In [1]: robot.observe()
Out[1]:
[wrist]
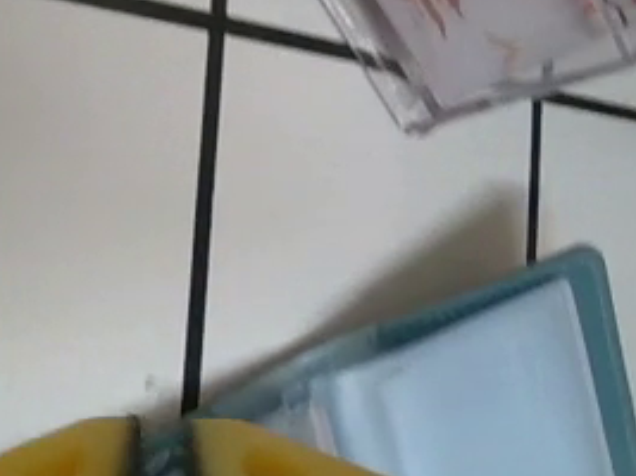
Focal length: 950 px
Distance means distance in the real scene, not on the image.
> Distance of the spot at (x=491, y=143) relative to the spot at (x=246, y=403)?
About 0.09 m.
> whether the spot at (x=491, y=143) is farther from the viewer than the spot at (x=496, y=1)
Yes.
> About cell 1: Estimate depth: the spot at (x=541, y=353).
About 0.24 m.
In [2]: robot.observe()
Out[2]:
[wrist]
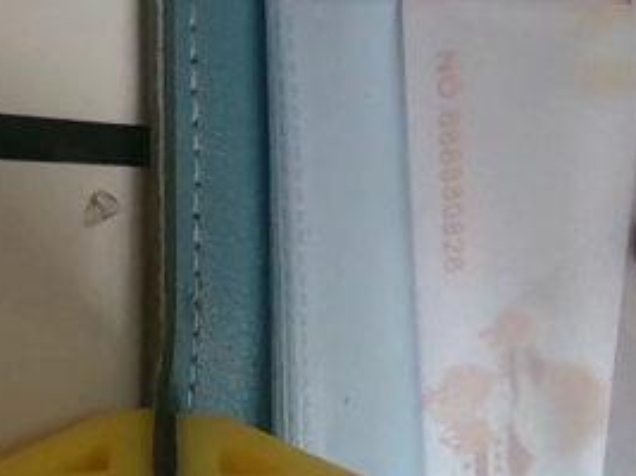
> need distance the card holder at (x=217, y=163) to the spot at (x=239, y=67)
About 0.01 m.
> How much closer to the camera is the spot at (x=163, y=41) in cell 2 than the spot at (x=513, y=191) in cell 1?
0.15 m.
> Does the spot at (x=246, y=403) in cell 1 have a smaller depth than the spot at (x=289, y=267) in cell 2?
No.
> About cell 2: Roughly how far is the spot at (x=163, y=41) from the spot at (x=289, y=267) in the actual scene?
About 0.03 m.
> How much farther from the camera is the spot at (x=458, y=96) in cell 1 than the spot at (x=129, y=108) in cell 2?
0.12 m.
